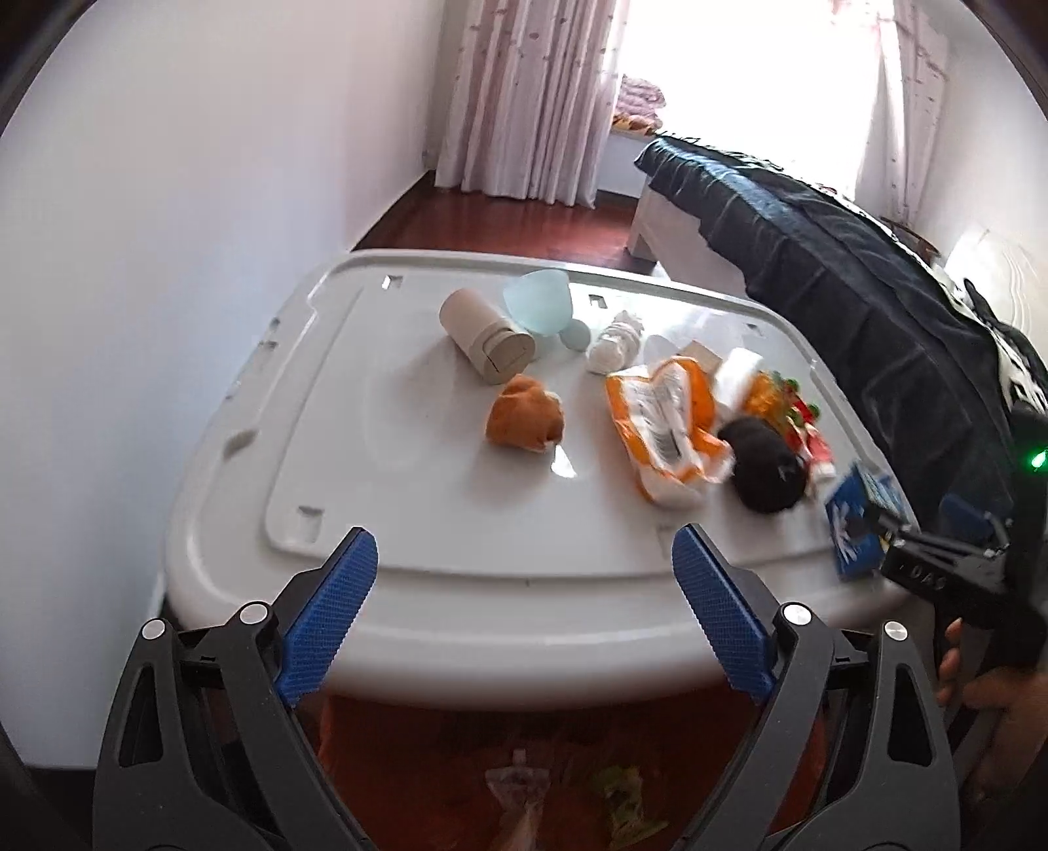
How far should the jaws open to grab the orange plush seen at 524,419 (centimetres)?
I'd estimate 4.7 cm.
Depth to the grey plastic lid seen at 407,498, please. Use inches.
The grey plastic lid seen at 407,498 sits about 9.1 in away.
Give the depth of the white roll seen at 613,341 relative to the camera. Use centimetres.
Its depth is about 32.3 cm.
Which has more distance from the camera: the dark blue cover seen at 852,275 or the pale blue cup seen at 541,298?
That would be the dark blue cover.
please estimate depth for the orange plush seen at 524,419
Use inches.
It's 10.0 in away.
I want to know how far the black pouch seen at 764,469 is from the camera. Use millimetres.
Close to 242 mm.
